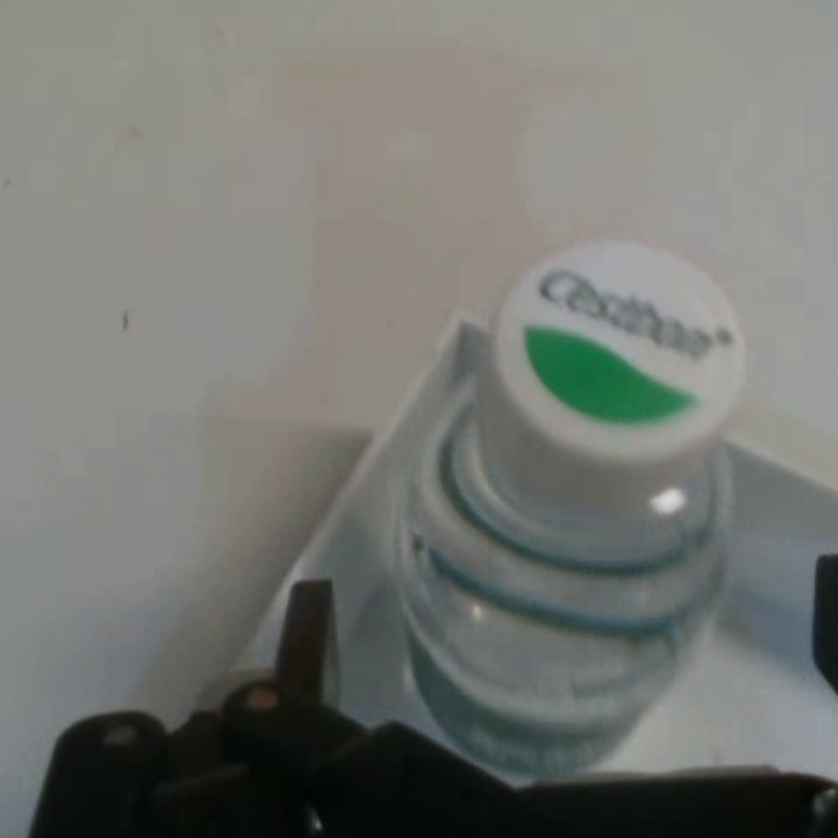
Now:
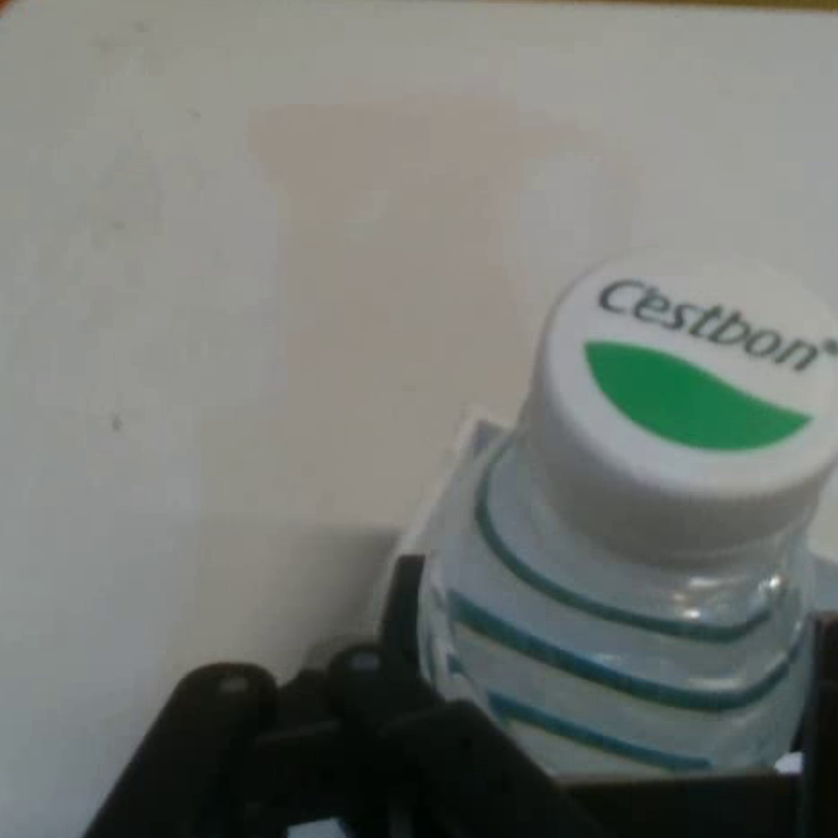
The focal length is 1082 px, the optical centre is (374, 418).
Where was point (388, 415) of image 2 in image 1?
[381, 328]
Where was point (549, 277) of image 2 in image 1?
[544, 207]
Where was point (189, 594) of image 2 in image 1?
[183, 482]
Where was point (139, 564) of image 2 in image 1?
[138, 451]
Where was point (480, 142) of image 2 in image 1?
[486, 75]
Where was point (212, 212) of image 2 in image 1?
[225, 128]
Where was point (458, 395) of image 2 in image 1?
[448, 314]
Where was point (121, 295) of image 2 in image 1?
[134, 201]
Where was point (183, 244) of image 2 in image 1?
[196, 157]
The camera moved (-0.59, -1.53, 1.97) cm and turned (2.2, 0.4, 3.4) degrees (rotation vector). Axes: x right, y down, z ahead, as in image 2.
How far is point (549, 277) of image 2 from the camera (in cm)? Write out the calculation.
Match in image 1: (544, 207)
Lens distortion: small
Without the rotation = (544, 207) rotated by (-2.2, -0.4, -3.4) degrees = (524, 241)
Parallax in y = 241 − 277 = -36 px
Pixels from centre = 241 − 418 = -177 px
Depth = (focal length × move down − pixels from centre × move ahead) ÷ parallax = (1082 × (-1.53) − (-177) × 1.97) ÷ (-36) = (-1655.46 − (-348.69)) ÷ (-36) = -1306.77 ÷ (-36) = 36.3 cm
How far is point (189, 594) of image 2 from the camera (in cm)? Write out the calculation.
Match in image 1: (183, 482)
Lens distortion: small
Without the rotation = (183, 482) rotated by (-2.2, -0.4, -3.4) degrees = (180, 535)
Parallax in y = 535 − 594 = -59 px
Pixels from centre = 535 − 418 = 117 px
Depth = (focal length × move down − pixels from centre × move ahead) ÷ parallax = (1082 × (-1.53) − 117 × 1.97) ÷ (-59) = (-1655.46 − 230.49) ÷ (-59) = -1885.95 ÷ (-59) = 32.0 cm
